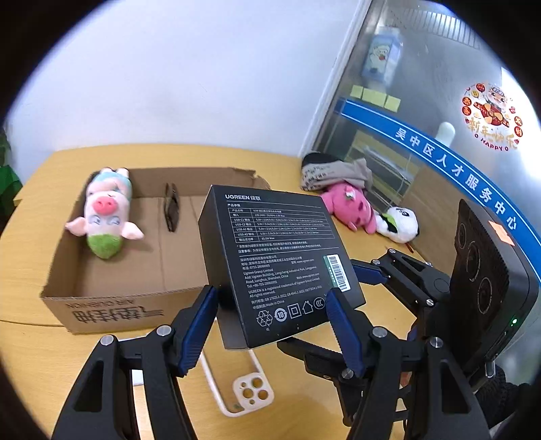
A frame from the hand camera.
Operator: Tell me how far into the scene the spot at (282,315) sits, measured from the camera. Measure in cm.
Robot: ~10.9cm
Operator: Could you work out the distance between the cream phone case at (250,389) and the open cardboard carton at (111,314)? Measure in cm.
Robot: ~19.9cm
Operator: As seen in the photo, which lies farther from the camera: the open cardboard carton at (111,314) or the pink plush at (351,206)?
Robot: the pink plush
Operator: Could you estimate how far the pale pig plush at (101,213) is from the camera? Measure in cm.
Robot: ~24.7cm
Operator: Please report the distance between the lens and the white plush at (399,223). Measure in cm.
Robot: ~65.5cm
